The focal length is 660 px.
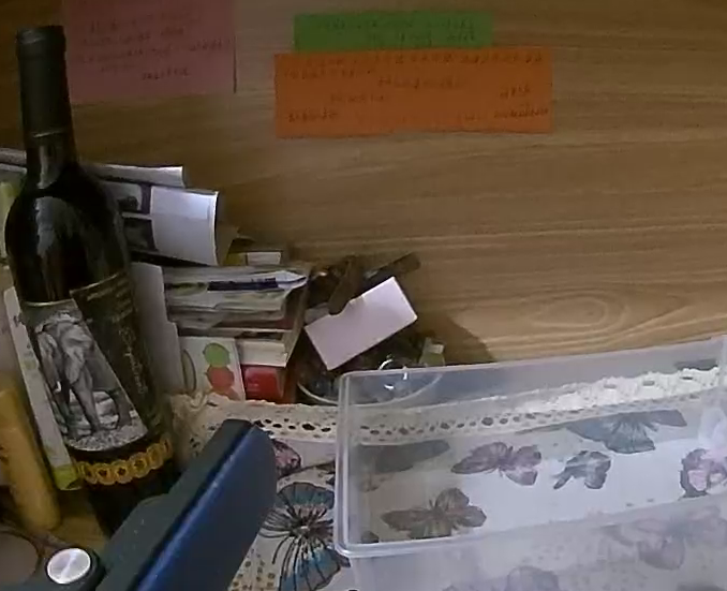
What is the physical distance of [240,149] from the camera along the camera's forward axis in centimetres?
48.2

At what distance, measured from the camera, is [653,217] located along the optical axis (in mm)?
494

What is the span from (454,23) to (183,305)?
270 mm

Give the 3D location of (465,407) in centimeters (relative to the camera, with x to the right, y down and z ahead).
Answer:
(6.6, 7.4, 43.1)

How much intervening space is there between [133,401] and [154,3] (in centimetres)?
28.5

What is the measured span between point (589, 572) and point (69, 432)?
0.912 feet

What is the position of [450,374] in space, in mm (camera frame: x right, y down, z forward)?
(52, 48, 399)

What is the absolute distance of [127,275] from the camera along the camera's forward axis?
1.123ft

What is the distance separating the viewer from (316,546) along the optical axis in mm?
351

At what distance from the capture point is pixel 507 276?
0.513 meters

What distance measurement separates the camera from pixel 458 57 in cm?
45.6

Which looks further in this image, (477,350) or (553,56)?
(477,350)

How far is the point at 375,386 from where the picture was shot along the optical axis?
0.406m

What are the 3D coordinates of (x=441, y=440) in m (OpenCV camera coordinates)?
(0.050, 0.099, 0.445)

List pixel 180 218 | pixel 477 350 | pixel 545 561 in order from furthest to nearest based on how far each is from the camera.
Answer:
1. pixel 477 350
2. pixel 180 218
3. pixel 545 561

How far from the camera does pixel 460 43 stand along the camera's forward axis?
1.482ft

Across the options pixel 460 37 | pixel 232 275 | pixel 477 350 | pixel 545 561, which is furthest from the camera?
pixel 477 350

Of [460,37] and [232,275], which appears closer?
[232,275]

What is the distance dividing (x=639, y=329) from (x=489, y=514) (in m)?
0.248

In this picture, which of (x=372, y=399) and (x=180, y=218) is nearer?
(x=180, y=218)

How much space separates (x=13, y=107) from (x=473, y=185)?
382mm

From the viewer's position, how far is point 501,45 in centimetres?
45.2

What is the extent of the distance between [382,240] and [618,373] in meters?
0.204
